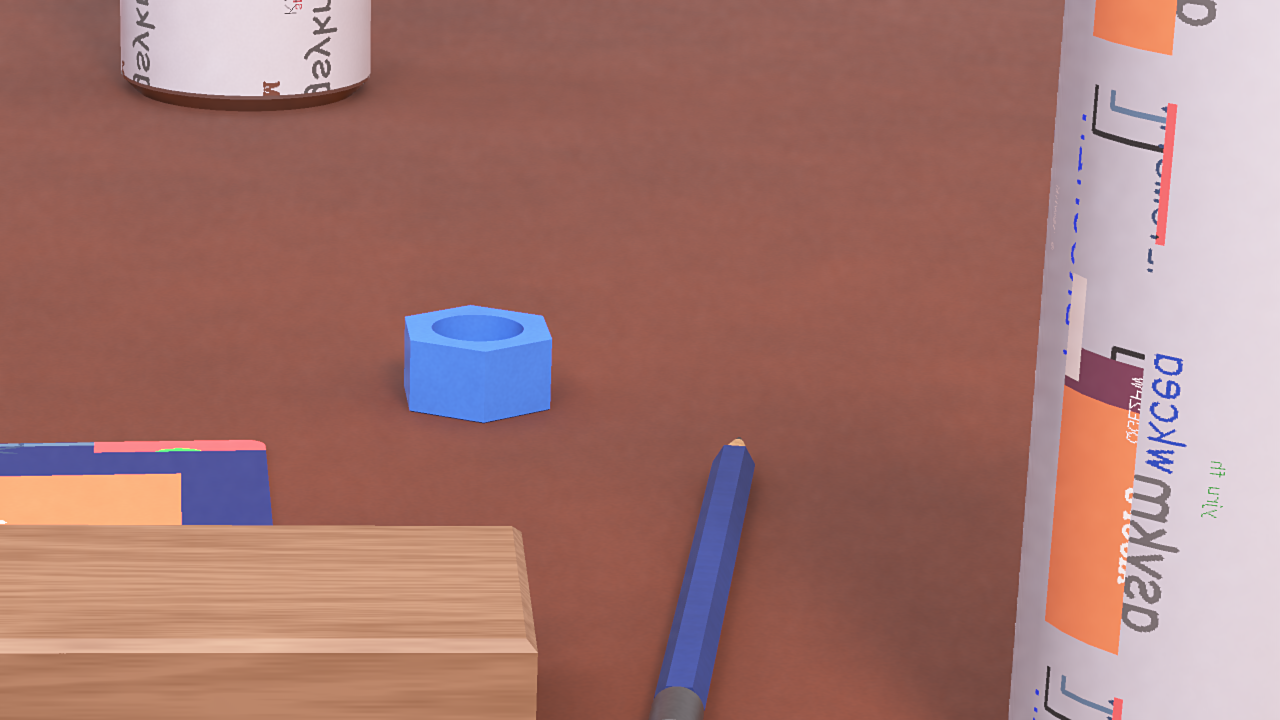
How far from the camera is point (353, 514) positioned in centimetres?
48.5

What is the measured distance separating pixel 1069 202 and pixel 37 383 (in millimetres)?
247

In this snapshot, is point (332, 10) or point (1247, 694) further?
point (332, 10)

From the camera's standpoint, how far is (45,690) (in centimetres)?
37.6

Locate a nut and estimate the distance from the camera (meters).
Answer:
(477, 364), 0.529 meters

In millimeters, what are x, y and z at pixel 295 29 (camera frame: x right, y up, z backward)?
(-89, 85, -761)

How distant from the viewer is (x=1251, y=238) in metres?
0.344

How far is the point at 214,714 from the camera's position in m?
0.379

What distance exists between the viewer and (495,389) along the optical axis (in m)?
0.532

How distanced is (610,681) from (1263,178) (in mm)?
131

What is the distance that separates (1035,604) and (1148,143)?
6.5 centimetres

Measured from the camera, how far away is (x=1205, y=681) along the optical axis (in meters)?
0.361

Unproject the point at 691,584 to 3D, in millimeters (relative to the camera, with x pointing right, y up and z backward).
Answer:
(8, -34, -442)

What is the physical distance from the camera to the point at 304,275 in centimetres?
62.1

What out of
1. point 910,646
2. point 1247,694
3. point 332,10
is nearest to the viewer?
point 1247,694

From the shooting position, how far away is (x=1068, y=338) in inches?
14.33

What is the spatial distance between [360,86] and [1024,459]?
314mm
